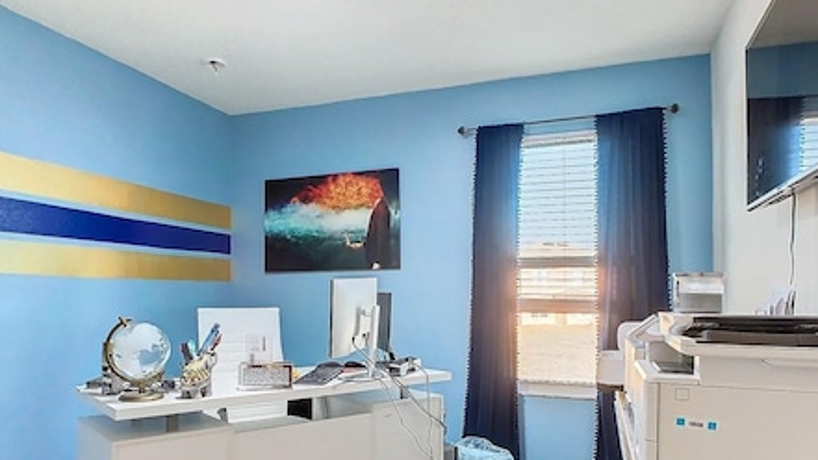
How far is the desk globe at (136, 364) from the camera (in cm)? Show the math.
Edge pixels: (129, 317), (129, 401)
True size ≈ 33.0 cm
Apparent size = 401 − 317 = 84 px
Focal length ≈ 540 px
Distance from the camera = focal length × true size / apparent size = 540 × 33.0 / 84 = 212.1 cm
